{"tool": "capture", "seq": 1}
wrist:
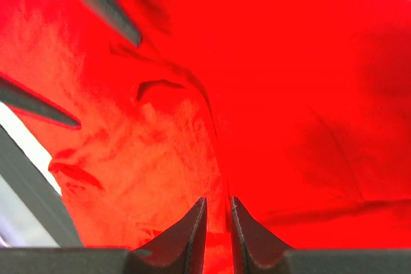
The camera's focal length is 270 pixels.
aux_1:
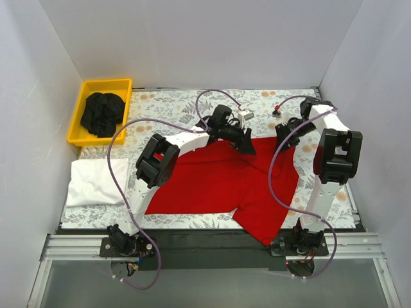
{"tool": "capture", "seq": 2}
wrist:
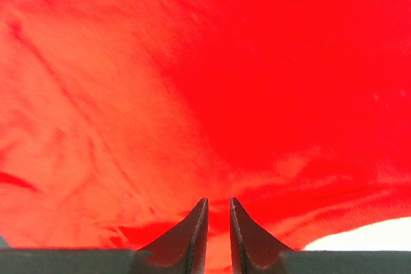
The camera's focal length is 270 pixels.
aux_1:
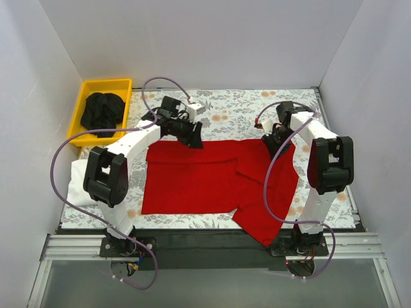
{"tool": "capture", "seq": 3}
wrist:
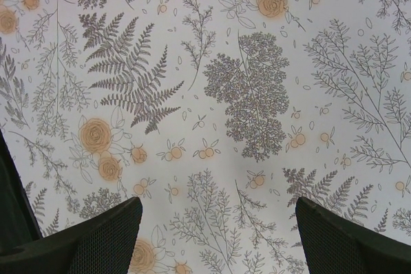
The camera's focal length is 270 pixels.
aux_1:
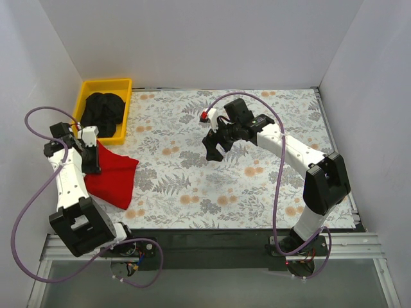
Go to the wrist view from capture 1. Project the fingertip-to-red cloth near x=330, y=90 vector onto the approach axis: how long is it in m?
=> 0.05 meters
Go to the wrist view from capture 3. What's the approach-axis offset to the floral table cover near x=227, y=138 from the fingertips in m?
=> 0.13 meters
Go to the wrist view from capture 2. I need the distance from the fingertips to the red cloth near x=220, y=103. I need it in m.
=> 0.06 meters
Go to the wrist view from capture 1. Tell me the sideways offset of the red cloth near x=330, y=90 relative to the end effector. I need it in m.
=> right: 0.06 meters
